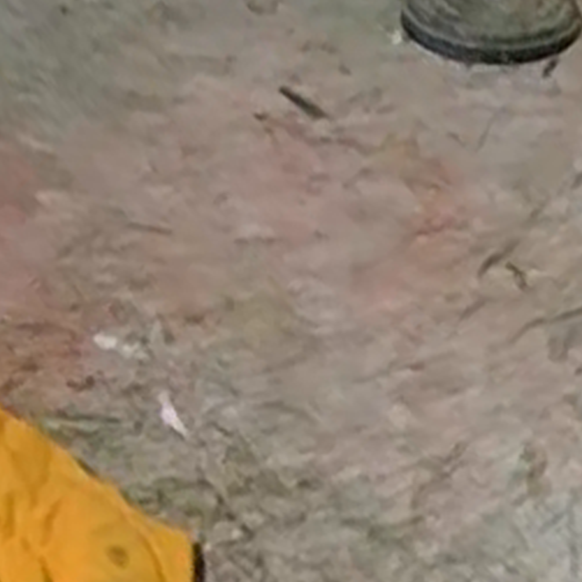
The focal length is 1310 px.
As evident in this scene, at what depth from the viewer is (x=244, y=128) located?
0.746 meters

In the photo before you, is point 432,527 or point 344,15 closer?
point 432,527

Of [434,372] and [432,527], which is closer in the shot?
[432,527]

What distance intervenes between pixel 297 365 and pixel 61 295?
0.120 metres

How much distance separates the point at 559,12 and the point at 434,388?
35.1 cm

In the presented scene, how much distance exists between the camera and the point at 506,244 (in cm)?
66.6

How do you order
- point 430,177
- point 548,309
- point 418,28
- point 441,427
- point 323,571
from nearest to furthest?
point 323,571 → point 441,427 → point 548,309 → point 430,177 → point 418,28

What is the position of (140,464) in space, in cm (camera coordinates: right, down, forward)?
(-6.1, 7.1, 53.2)

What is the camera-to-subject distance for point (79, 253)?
639 millimetres

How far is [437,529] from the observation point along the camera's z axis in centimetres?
51.5

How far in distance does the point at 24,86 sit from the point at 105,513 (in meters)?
0.371

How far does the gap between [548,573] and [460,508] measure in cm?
4.4

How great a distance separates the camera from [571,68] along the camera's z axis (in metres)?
0.806

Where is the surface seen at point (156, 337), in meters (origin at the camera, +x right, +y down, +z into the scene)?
(-0.062, 0.021, 0.601)

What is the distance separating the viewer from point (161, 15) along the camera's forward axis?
2.852 feet

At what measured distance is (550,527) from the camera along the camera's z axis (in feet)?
1.701

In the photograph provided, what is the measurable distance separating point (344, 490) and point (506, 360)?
0.115 meters

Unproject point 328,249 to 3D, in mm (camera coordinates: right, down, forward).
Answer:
(18, -21, 663)

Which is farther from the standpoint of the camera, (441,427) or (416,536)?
(441,427)

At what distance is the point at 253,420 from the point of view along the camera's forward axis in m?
0.556

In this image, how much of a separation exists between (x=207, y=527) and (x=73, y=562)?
0.058 metres

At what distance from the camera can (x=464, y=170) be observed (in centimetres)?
72.5

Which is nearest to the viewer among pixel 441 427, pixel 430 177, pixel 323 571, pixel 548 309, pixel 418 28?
pixel 323 571
